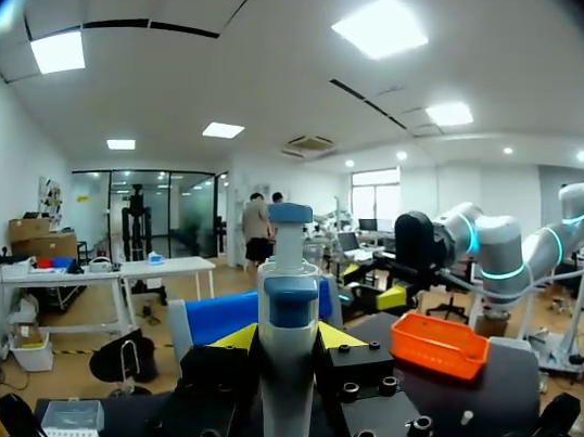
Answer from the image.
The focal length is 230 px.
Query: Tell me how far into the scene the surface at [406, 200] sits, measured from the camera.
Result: Approx. 521 cm
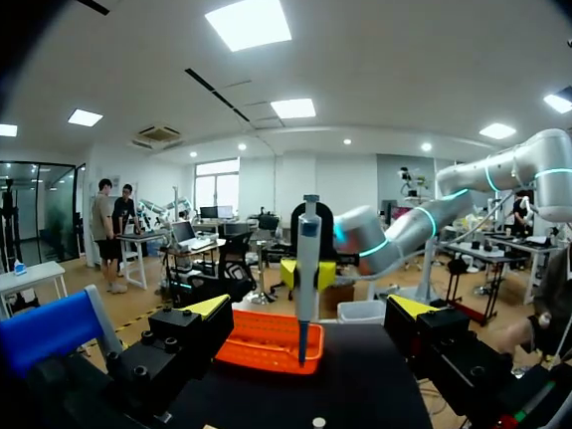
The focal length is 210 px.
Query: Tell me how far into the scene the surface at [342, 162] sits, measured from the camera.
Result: Approx. 509 cm
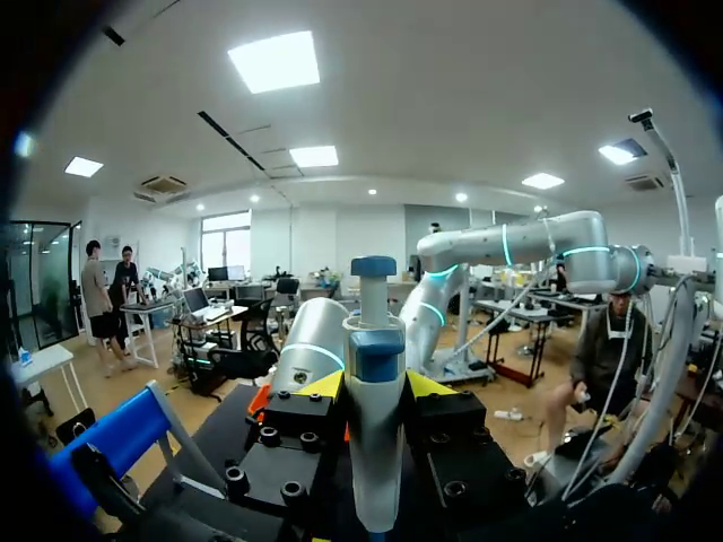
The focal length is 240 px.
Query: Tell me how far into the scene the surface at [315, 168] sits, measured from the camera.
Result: Approx. 337 cm
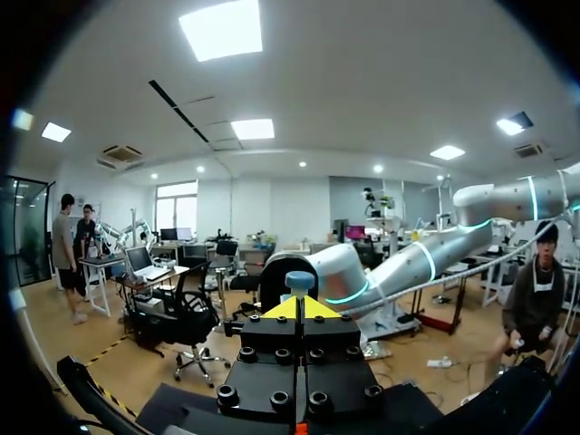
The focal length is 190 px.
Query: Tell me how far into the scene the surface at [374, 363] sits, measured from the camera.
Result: Approx. 126 cm
